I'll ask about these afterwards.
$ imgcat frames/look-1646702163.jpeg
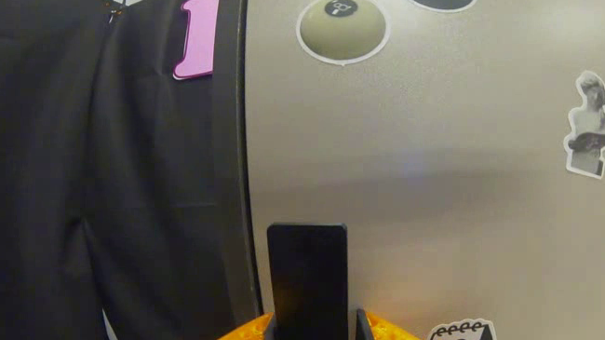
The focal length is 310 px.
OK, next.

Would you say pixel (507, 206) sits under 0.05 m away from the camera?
No

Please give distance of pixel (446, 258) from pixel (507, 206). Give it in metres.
0.04

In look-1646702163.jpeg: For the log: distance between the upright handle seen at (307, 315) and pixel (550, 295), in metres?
0.14

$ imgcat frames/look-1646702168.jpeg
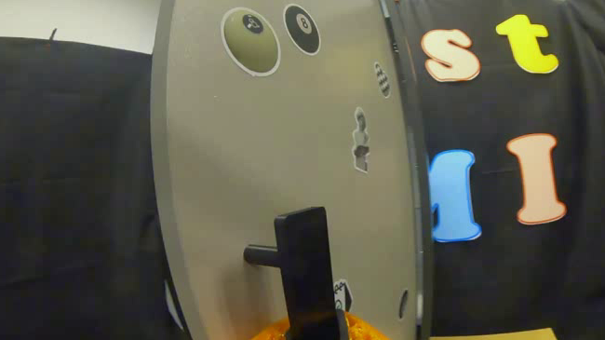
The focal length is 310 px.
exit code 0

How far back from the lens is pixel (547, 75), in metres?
0.71

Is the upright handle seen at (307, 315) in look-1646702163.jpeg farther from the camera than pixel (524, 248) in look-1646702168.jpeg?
No

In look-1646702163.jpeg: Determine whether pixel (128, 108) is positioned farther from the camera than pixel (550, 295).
Yes

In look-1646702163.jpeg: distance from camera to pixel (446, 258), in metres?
0.12

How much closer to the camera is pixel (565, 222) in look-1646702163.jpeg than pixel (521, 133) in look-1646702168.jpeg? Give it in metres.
0.64

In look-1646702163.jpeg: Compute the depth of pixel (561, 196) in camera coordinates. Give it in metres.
0.11

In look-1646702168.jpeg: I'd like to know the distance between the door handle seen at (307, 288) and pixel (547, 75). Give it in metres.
1.11

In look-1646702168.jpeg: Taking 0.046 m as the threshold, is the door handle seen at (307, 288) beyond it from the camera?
Yes

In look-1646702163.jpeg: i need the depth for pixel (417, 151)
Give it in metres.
0.13

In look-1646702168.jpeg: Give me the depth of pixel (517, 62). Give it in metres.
0.76

